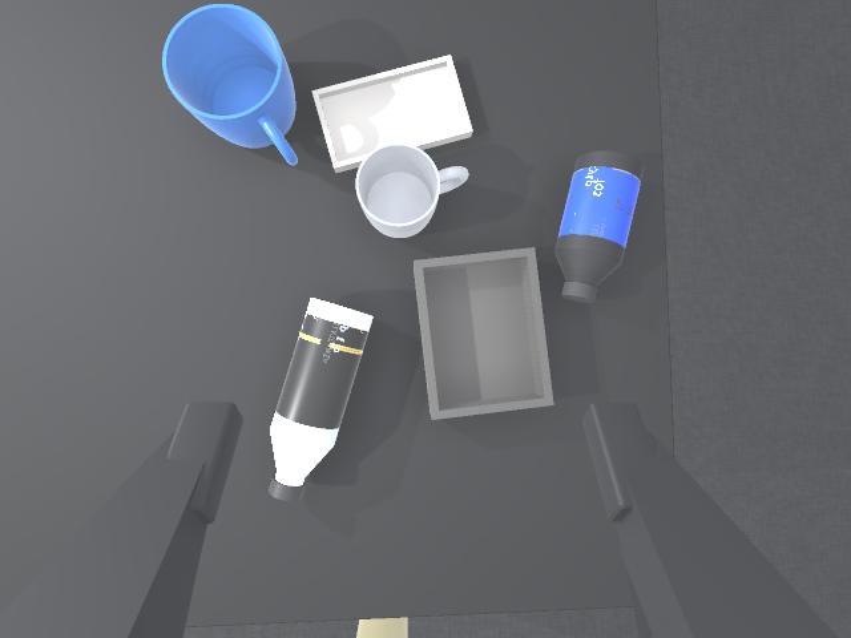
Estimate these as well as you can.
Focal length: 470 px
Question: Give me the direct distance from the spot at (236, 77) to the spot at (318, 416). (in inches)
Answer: 13.5

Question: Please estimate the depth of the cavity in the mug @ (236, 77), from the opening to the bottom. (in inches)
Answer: 3.0

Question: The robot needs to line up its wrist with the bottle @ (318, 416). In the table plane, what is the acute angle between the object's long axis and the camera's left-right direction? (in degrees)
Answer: 73

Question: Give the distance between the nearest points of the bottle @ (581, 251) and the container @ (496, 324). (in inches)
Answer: 0.9

